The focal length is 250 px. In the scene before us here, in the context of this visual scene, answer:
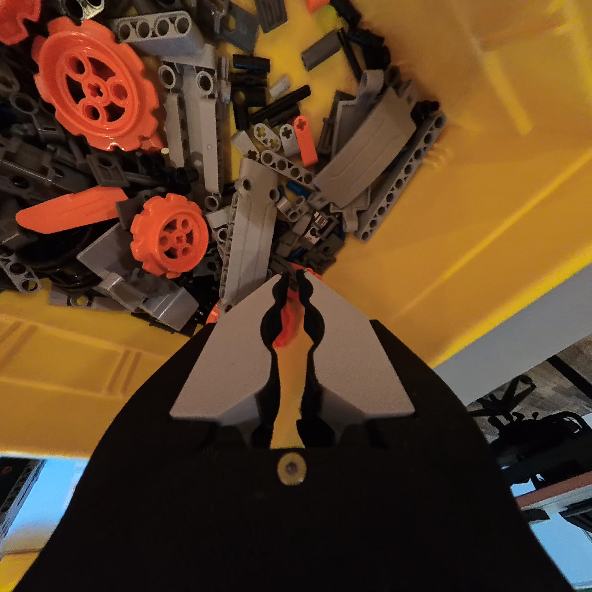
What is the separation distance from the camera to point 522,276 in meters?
0.085

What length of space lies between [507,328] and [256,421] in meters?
0.317

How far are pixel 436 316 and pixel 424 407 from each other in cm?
5.0

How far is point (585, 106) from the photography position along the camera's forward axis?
0.247 feet

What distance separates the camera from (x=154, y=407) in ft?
0.216

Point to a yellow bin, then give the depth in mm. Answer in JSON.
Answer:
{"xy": [454, 205], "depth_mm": 113}

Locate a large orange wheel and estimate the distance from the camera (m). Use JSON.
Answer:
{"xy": [94, 86], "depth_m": 0.097}

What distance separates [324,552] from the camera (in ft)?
0.132

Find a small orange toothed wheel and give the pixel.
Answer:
(287, 323)

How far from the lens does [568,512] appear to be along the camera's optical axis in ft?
4.041

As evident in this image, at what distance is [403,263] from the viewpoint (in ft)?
0.408

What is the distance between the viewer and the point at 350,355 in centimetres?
8.1

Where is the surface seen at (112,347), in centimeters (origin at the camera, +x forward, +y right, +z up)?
(13.4, -9.9, -2.8)

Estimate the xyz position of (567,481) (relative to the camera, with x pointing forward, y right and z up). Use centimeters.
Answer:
(92.6, 101.2, -69.2)

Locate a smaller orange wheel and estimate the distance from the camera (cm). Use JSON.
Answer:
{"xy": [170, 235], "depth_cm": 11.4}

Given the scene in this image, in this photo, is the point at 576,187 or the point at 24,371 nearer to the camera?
the point at 576,187

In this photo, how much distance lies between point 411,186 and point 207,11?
0.385 feet

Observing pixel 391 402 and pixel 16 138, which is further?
pixel 16 138

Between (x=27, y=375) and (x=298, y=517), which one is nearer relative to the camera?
(x=298, y=517)

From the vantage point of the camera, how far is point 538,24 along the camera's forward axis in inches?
2.55

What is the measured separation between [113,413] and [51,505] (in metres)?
0.473
